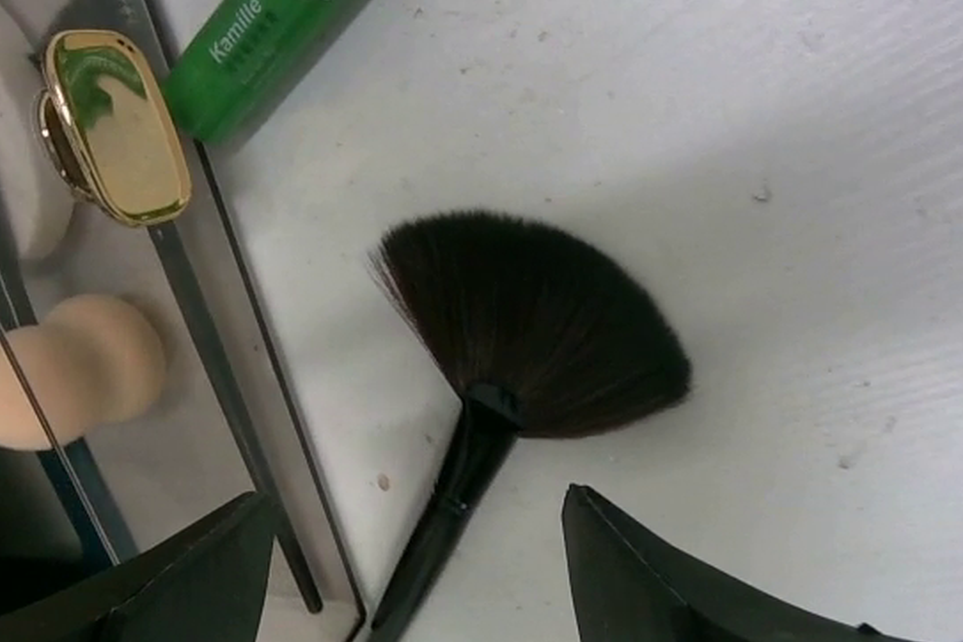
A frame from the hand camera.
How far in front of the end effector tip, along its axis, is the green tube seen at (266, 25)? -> ~77 millimetres
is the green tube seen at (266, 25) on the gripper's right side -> no
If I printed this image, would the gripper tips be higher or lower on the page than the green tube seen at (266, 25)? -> lower
